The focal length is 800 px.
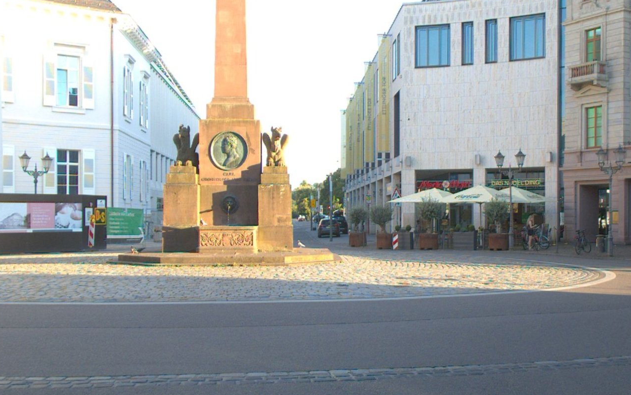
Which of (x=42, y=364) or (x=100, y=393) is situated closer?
(x=100, y=393)

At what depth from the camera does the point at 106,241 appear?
40009 millimetres

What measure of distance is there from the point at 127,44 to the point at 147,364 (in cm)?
4614

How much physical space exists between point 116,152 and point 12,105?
20.8 ft

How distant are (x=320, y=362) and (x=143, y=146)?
50818 millimetres

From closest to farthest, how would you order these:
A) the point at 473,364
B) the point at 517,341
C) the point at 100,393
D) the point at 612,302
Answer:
the point at 100,393
the point at 473,364
the point at 517,341
the point at 612,302

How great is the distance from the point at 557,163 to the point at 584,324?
3606 centimetres

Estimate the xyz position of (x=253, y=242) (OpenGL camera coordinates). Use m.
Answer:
(-1.71, -1.19, -22.21)

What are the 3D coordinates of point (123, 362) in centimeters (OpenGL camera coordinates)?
(-198, -162, -838)

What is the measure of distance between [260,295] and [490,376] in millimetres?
7297

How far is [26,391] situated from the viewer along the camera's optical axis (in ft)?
23.7

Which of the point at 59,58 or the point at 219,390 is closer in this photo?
the point at 219,390

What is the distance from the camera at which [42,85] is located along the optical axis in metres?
47.1

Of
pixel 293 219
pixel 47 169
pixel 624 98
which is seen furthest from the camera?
pixel 47 169

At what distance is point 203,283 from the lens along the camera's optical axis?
16.5 meters

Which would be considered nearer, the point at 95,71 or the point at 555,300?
the point at 555,300

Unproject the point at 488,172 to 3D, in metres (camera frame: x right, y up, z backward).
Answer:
(11.68, 1.61, -53.84)

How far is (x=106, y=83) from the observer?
1933 inches

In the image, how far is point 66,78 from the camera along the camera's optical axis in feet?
158

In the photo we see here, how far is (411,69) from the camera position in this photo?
49861mm

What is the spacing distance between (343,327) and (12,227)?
94.7ft

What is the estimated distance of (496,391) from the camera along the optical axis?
22.9ft

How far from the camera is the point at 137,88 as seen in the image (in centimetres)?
5563
